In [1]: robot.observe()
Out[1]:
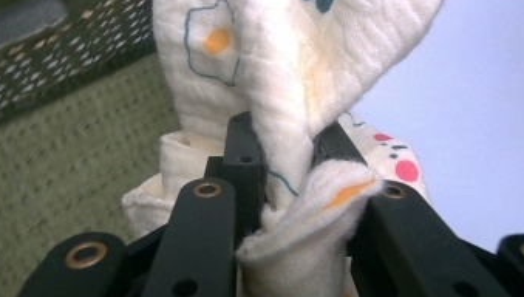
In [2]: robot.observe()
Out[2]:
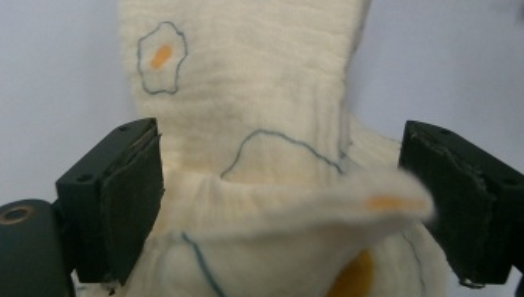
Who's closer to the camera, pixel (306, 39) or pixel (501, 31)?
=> Pixel (306, 39)
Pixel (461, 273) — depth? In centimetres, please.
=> Roughly 8.0 centimetres
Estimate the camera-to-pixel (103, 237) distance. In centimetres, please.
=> Roughly 7.2 centimetres
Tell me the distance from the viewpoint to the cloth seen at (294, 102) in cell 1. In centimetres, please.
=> Roughly 9.5 centimetres
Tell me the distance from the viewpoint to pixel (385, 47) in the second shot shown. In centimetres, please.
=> Roughly 18.5 centimetres
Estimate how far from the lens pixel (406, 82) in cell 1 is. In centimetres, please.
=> Roughly 37.0 centimetres
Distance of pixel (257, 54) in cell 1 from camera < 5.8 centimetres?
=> No
